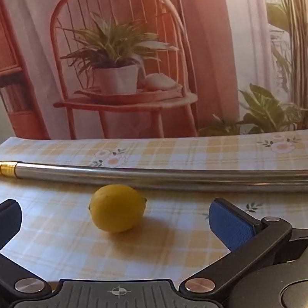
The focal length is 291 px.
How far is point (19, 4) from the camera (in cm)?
81.0
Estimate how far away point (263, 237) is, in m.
0.076
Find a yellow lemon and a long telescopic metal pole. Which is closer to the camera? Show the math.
Yellow lemon: pixel (117, 208), depth ≈ 29.9 cm
Long telescopic metal pole: pixel (207, 174), depth ≈ 33.4 cm
Comparison: 29.9 < 33.4
Closer: yellow lemon
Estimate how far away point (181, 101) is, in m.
0.760
